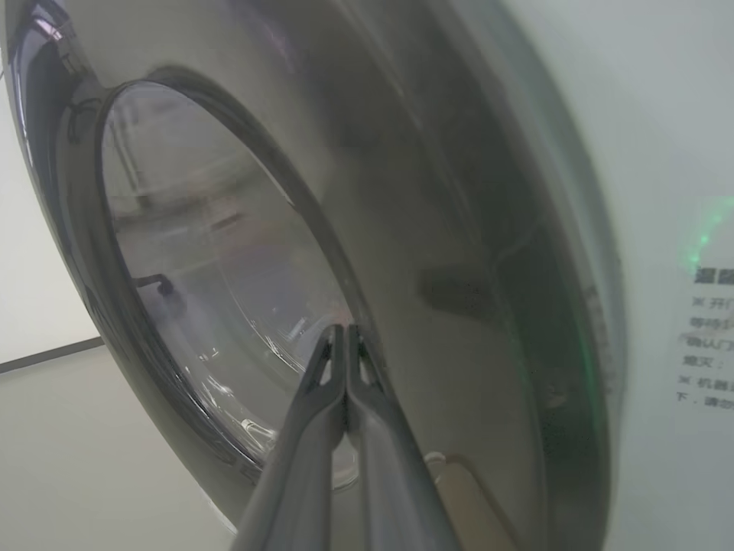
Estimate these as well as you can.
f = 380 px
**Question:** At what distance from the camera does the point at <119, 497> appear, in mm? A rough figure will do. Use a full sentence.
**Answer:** Seen from the camera, the point at <119, 497> lies at a depth of 726 millimeters.

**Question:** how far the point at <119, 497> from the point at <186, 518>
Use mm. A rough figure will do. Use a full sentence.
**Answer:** The vector from the point at <119, 497> to the point at <186, 518> has a length of 212 millimeters.

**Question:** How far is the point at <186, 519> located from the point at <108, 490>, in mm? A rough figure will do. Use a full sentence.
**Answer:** The vector from the point at <186, 519> to the point at <108, 490> has a length of 271 millimeters.

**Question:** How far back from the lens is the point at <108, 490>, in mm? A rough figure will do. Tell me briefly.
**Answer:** The scene depth at the point at <108, 490> is 755 millimeters.

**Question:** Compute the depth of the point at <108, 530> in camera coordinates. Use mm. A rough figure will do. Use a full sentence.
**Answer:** The camera sees the point at <108, 530> at a depth of 650 millimeters.

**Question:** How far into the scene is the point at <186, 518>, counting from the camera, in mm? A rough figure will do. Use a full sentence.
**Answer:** Relative to the camera, the point at <186, 518> sits at a depth of 646 millimeters.

